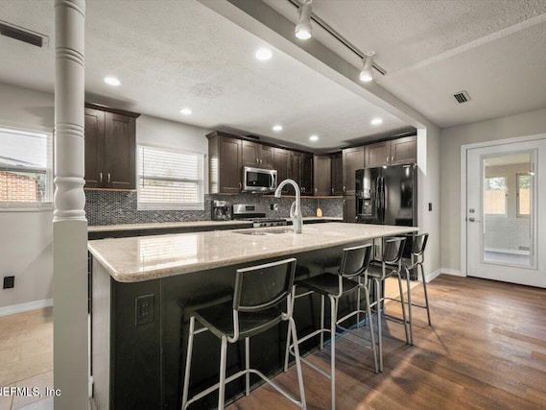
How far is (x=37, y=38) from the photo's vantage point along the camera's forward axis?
203 centimetres

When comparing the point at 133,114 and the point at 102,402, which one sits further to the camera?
the point at 133,114

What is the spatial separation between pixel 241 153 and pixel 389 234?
9.69ft

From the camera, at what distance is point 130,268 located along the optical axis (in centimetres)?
99

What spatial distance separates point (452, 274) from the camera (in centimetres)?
461

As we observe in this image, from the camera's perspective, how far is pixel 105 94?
3084 millimetres

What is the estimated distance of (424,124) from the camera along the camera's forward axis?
13.2ft

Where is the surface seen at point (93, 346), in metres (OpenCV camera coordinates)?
(-1.10, 0.86, 1.58)

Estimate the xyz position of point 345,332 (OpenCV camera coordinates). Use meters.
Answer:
(0.66, 1.16, 2.45)

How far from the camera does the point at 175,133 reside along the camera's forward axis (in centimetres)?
412

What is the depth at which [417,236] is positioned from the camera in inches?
102

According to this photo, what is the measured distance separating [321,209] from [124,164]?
15.0 ft

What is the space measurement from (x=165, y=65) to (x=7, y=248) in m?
2.65

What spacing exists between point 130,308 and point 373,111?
384 cm

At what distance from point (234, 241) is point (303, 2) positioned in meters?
1.56

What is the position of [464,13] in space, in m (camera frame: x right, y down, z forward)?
(1.30, -1.30, 1.88)

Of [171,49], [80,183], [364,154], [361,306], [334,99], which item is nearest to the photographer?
[80,183]

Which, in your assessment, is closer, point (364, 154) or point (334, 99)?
point (334, 99)

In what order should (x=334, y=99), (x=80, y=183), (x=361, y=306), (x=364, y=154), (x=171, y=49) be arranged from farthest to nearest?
(x=364, y=154) > (x=334, y=99) > (x=361, y=306) > (x=171, y=49) > (x=80, y=183)

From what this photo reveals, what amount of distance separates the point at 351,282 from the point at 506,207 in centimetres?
376

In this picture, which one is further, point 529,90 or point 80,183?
point 529,90

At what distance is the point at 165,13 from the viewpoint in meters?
1.79

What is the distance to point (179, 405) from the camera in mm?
1338
